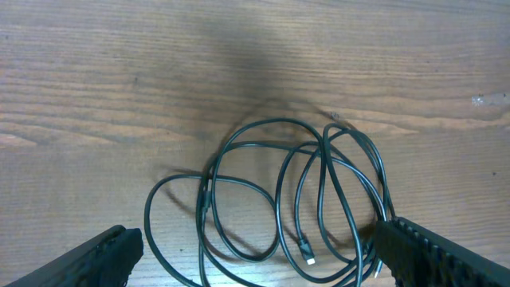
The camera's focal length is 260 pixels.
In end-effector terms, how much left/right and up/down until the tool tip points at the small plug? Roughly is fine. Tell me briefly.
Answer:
0.05 meters right and 0.15 meters down in the tool frame.
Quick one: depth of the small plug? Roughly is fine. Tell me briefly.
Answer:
It's roughly 0.28 meters from the lens.
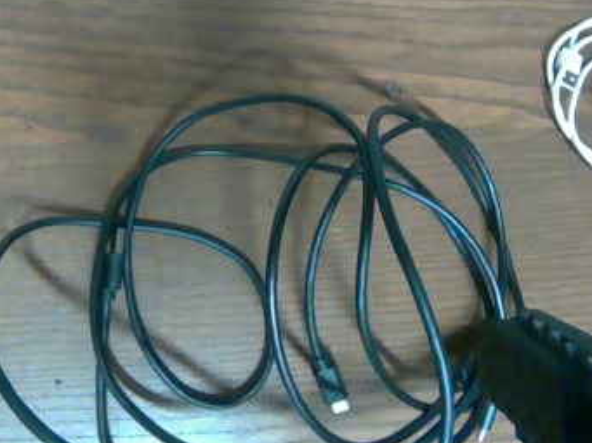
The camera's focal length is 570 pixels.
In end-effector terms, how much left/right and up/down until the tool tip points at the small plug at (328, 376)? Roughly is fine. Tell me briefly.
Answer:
0.05 meters right and 0.15 meters down in the tool frame.
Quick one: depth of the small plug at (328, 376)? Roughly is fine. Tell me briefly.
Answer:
It's roughly 0.28 meters from the lens.
